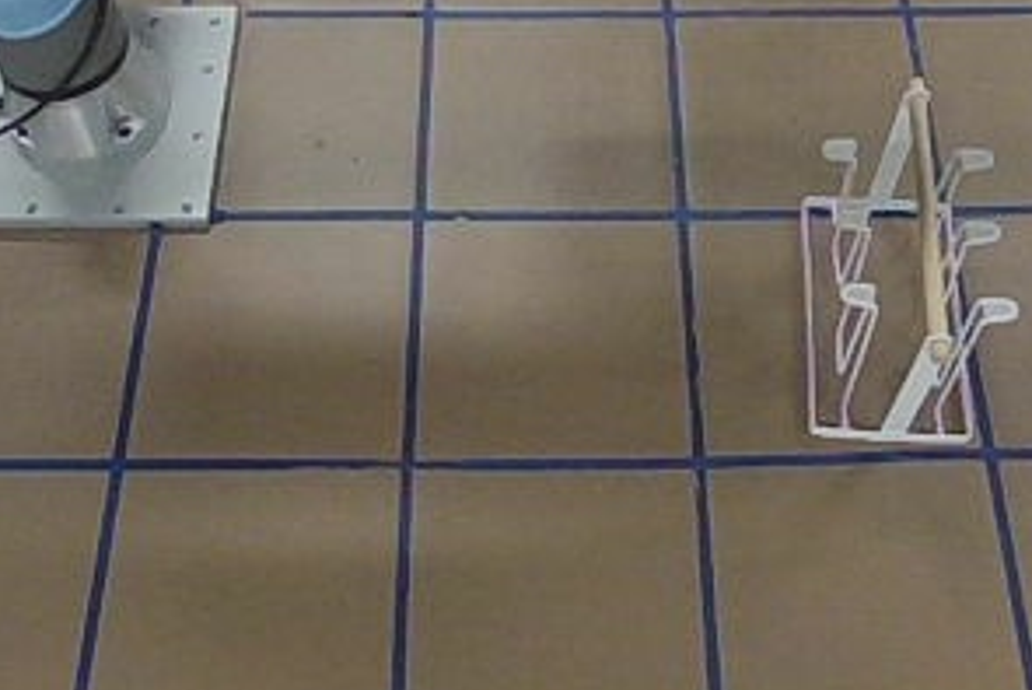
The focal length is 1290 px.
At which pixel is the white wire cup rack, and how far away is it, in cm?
(890, 327), 111.8 cm
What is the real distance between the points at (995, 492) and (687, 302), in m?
0.297
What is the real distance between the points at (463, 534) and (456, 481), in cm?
4.5
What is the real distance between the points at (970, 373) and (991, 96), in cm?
30.1
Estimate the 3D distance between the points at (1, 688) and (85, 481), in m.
0.169
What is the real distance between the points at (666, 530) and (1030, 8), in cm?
66.6
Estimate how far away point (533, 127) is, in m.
1.228
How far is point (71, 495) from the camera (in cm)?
105.1
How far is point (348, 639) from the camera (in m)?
0.994
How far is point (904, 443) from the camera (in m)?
1.064
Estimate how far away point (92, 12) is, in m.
1.075
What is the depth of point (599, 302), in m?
1.135
